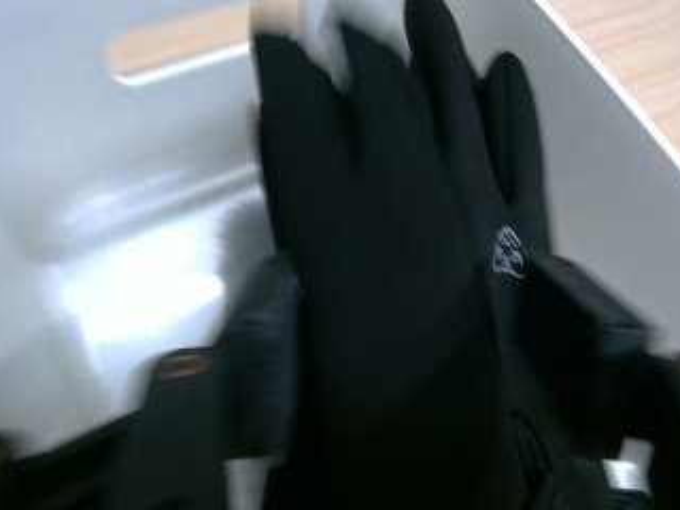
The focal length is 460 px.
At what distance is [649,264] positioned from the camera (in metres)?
0.167

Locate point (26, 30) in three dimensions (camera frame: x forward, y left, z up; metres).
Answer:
(0.129, 0.083, 0.060)

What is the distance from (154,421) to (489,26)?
0.177 meters

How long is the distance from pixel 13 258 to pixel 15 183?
0.029 m

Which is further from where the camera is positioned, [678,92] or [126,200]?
[678,92]

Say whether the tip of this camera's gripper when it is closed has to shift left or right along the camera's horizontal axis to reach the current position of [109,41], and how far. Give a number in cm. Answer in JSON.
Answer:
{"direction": "left", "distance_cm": 8.7}

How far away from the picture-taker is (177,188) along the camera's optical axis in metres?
0.209

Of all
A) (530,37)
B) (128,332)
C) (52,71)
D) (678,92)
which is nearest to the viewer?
(52,71)

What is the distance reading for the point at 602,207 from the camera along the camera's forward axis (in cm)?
17.2

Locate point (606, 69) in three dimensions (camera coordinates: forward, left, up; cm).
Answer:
(28.8, -17.5, 12.2)

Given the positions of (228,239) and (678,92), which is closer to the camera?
(228,239)

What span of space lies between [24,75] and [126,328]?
0.312ft

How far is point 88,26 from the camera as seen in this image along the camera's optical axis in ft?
0.445

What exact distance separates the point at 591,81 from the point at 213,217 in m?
0.159

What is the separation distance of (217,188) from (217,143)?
0.065 ft

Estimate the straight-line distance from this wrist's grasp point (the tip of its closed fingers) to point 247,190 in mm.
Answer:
126

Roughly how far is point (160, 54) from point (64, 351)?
0.480ft

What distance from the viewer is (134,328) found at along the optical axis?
18.9 centimetres

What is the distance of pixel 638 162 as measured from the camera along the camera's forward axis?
0.151 metres

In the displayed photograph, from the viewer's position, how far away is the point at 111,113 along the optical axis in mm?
167

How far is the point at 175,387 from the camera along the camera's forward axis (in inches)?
2.47

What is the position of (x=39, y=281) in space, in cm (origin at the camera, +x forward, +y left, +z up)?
(18.7, 11.6, -1.0)

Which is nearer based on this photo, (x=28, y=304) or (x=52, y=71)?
(x=52, y=71)

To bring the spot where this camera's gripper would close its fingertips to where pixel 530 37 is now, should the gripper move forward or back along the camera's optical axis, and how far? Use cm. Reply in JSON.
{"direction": "forward", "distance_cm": 5.1}

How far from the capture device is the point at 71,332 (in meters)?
0.185

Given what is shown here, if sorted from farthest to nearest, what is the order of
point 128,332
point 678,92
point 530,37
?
point 678,92, point 128,332, point 530,37

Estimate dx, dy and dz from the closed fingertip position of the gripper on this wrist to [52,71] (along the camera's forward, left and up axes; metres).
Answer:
(0.030, 0.103, 0.062)
